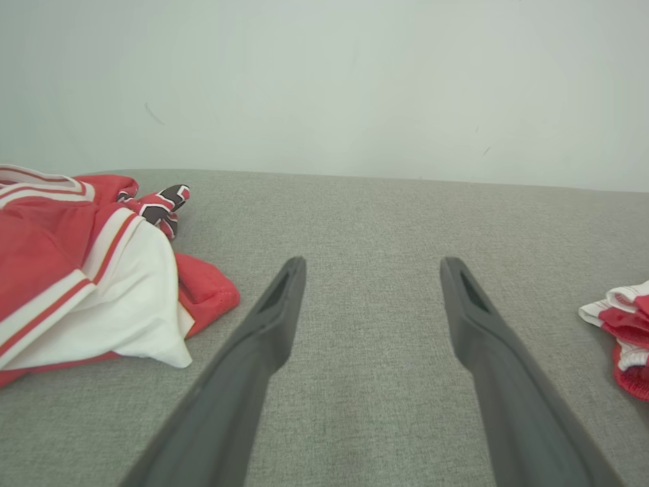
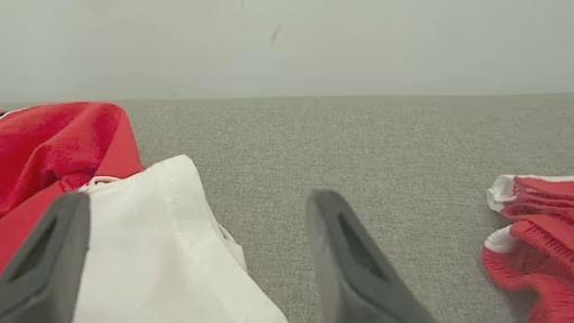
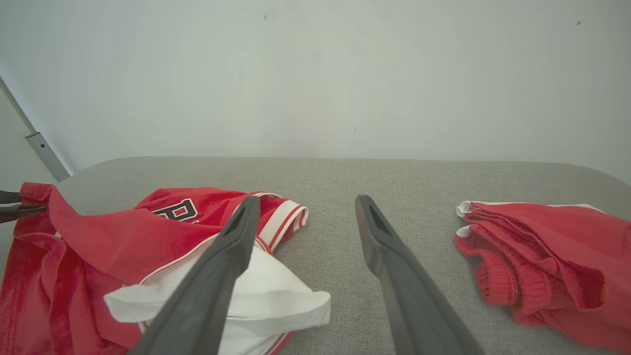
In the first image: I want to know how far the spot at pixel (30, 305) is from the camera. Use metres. 0.183 metres
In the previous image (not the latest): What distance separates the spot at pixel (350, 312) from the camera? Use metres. 0.085 metres
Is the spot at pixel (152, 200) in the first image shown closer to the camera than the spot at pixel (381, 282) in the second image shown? no
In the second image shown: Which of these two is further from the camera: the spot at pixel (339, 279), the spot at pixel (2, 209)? the spot at pixel (2, 209)
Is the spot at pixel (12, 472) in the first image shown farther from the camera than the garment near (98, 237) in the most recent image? no
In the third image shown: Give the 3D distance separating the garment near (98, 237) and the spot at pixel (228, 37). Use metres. 0.454 metres
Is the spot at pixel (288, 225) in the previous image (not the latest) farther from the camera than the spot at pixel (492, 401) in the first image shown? yes
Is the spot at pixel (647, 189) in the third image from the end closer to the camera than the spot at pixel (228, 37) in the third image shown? no
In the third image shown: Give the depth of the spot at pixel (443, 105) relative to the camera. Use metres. 0.479 metres
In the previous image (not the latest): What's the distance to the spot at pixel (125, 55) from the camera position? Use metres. 0.579 metres
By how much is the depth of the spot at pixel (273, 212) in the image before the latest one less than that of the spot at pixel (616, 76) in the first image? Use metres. 0.211 metres
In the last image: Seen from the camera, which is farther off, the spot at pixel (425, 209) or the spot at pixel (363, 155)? the spot at pixel (363, 155)
